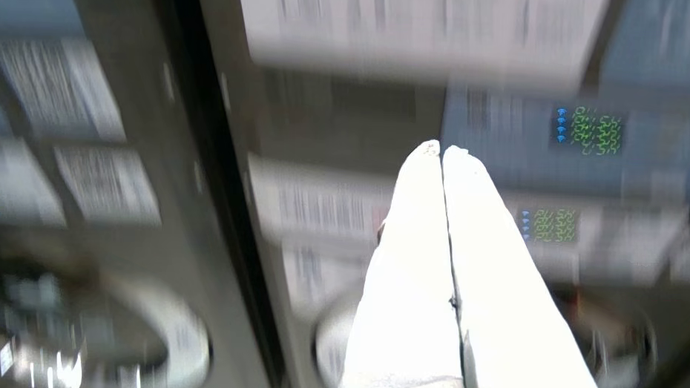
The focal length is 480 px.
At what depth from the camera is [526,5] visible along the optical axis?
361 millimetres

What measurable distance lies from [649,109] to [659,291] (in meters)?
0.31

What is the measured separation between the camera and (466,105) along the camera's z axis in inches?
16.98

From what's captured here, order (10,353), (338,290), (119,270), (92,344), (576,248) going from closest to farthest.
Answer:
(576,248) < (338,290) < (119,270) < (92,344) < (10,353)

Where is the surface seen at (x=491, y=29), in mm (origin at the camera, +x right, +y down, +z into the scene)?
(117, -131, 379)

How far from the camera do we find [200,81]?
0.54 m

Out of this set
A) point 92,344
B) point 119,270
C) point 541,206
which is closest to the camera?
point 541,206

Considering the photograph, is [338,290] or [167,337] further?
[167,337]

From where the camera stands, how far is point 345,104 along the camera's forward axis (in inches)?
17.90

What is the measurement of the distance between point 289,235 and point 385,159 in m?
0.18

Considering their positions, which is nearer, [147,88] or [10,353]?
[147,88]

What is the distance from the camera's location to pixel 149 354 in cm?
92.5

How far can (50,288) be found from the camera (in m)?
0.78

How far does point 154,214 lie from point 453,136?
0.39 m

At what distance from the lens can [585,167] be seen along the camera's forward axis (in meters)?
0.46

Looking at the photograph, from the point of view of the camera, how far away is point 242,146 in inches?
20.81

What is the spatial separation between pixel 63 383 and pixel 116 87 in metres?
0.82

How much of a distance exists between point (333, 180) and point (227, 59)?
0.530ft

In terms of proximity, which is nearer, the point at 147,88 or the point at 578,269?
the point at 147,88

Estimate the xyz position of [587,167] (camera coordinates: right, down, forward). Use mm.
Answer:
(240, -27, 461)

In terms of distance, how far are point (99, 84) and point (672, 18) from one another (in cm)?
51.1

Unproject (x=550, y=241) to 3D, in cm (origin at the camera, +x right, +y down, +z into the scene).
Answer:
(23.8, 5.5, 54.3)

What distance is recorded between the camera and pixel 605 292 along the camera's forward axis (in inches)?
23.92
